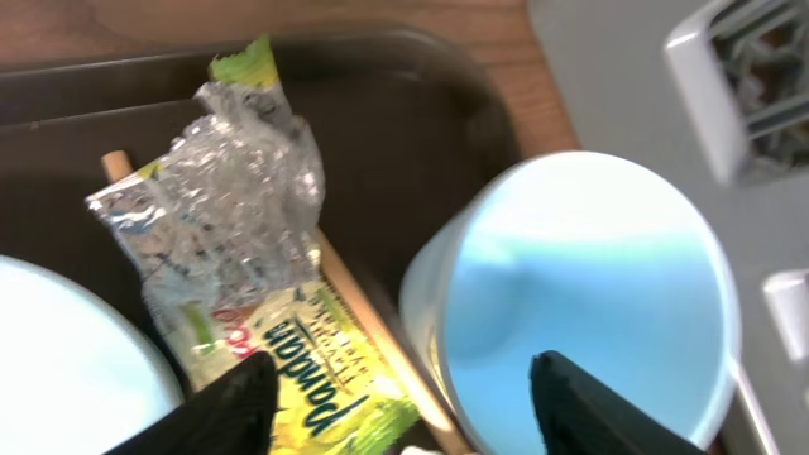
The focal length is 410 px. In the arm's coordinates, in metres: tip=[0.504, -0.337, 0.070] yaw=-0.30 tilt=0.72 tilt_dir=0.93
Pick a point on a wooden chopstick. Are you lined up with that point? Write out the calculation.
Wooden chopstick: at (367, 330)
Spot straight below the gripper: (358, 351)
Error right in the image ≈ 0.004 m
Error up in the image ≈ 0.008 m
Image right, in the arm's axes = (cos(yaw), sin(yaw)) = (cos(-0.30), sin(-0.30)) = (0.955, -0.296)
Image up, in the arm's axes = (-sin(yaw), cos(yaw)) = (0.296, 0.955)
Move = error right × image right + error up × image up = 0.004 × (0.955, -0.296) + 0.008 × (0.296, 0.955) = (0.006, 0.006) m
Goal = tip + move = (0.504, -0.337) + (0.006, 0.006) = (0.510, -0.331) m
Distance to move = √(0.006² + 0.006²) = 0.008 m
Lined up (within 0.02 m)? 0.008 < 0.02, so yes
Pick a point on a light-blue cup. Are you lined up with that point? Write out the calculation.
Light-blue cup: at (582, 303)
Spot straight below the gripper: (358, 351)
Error right in the image ≈ 0.074 m
Error up in the image ≈ 0.018 m
Image right, in the arm's axes = (cos(yaw), sin(yaw)) = (cos(-0.30), sin(-0.30)) = (0.955, -0.296)
Image up, in the arm's axes = (-sin(yaw), cos(yaw)) = (0.296, 0.955)
Move = error right × image right + error up × image up = 0.074 × (0.955, -0.296) + 0.018 × (0.296, 0.955) = (0.076, -0.005) m
Goal = tip + move = (0.504, -0.337) + (0.076, -0.005) = (0.580, -0.342) m
Distance to move = √(0.076² + (-0.005)²) = 0.076 m
Lined up (within 0.02 m)? 0.076 ≥ 0.02, so no
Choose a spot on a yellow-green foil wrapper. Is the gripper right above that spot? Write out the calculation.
Yellow-green foil wrapper: at (240, 253)
Spot straight below the gripper: (358, 351)
Error right in the image ≈ -0.043 m
Error up in the image ≈ 0.033 m
Image right, in the arm's axes = (cos(yaw), sin(yaw)) = (cos(-0.30), sin(-0.30)) = (0.955, -0.296)
Image up, in the arm's axes = (-sin(yaw), cos(yaw)) = (0.296, 0.955)
Move = error right × image right + error up × image up = -0.043 × (0.955, -0.296) + 0.033 × (0.296, 0.955) = (-0.031, 0.044) m
Goal = tip + move = (0.504, -0.337) + (-0.031, 0.044) = (0.473, -0.293) m
Distance to move = √((-0.031)² + 0.044²) = 0.054 m
Lined up (within 0.02 m)? 0.054 ≥ 0.02, so no
